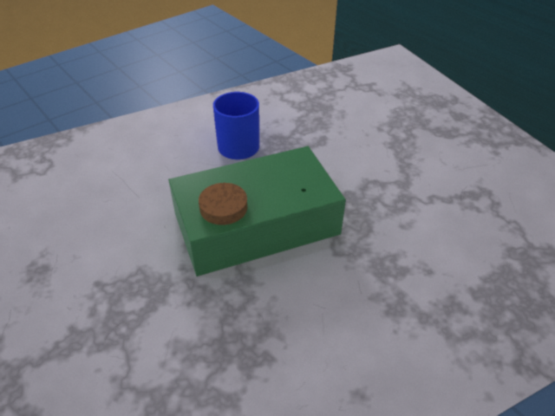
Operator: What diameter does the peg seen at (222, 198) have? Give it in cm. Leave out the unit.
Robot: 3.7
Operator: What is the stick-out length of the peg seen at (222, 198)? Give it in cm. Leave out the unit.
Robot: 0.9
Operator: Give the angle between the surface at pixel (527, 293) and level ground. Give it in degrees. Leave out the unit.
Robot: 0
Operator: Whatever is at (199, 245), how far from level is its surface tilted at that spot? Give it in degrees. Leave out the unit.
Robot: 90
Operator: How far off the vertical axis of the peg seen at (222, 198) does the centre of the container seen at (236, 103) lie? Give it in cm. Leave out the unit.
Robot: 13.1
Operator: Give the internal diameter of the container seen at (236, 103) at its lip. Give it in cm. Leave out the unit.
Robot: 4.0
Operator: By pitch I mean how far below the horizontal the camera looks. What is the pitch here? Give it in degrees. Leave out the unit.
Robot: 45
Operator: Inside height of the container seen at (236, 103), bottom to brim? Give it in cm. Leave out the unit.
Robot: 4.2
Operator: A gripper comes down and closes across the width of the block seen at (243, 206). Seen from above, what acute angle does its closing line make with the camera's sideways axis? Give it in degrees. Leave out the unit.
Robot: 69
